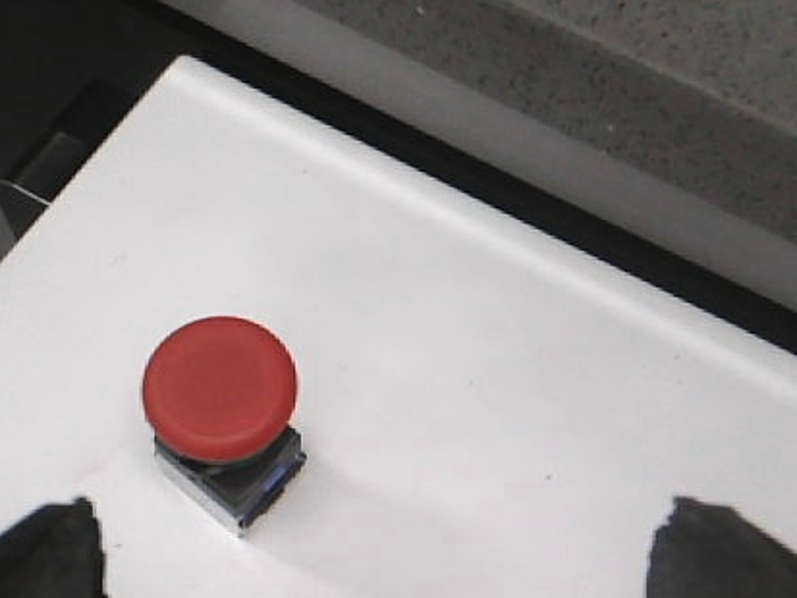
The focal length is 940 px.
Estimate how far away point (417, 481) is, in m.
0.304
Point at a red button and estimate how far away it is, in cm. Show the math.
Position in the image: (219, 379)
Endpoints: (143, 389), (296, 389)
Size in the image = 296 - 143 = 153 px
Real size ≈ 3.7 cm
Depth = focal length × real size / size in the image = 940 × 3.7 / 153 = 22.7 cm
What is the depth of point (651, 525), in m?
0.305
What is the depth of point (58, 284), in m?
0.321
